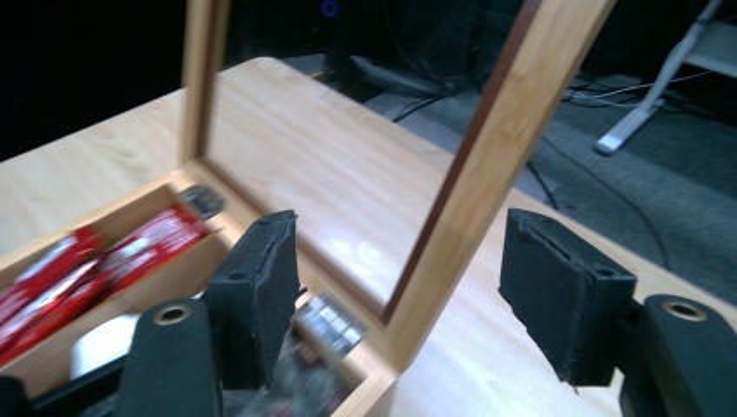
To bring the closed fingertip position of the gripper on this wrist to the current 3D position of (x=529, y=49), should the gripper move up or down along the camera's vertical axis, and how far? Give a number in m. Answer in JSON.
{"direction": "up", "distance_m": 0.060}

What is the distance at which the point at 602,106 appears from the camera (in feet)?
5.435

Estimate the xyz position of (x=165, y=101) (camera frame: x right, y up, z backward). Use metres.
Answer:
(-0.260, 0.138, -0.484)

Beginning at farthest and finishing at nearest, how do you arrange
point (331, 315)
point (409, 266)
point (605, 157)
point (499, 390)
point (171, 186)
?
point (605, 157), point (171, 186), point (499, 390), point (331, 315), point (409, 266)

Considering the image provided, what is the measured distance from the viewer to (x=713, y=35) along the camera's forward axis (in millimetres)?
1364

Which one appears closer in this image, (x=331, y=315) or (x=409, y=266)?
(x=409, y=266)

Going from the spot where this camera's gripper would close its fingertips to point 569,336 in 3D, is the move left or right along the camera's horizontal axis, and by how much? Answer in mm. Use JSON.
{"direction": "right", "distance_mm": 30}

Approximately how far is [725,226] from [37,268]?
1.673 m

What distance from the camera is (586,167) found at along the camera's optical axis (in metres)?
1.389

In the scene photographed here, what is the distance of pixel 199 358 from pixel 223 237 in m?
0.209

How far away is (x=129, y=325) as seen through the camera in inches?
8.27

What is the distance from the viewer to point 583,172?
1.371 meters

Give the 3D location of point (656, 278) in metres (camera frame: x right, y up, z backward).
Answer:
(0.247, -0.060, -0.321)

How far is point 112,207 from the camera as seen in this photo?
0.266m

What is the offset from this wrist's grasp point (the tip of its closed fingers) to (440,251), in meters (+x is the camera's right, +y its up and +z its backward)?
(0.023, -0.012, -0.051)

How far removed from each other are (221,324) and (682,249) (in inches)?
57.99

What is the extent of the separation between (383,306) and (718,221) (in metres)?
1.532

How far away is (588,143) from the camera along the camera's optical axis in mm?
1486

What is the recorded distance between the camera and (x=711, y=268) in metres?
1.109

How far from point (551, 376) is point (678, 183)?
4.839ft

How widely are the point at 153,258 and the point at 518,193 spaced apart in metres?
0.331

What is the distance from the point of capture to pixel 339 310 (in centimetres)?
21.2

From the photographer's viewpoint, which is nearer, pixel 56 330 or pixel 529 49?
pixel 529 49

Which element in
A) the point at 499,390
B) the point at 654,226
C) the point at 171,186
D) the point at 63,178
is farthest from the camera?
the point at 654,226

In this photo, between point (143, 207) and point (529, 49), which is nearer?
point (529, 49)

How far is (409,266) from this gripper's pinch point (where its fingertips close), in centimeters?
6.7

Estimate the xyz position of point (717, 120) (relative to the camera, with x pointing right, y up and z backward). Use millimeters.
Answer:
(1485, 373, -1598)
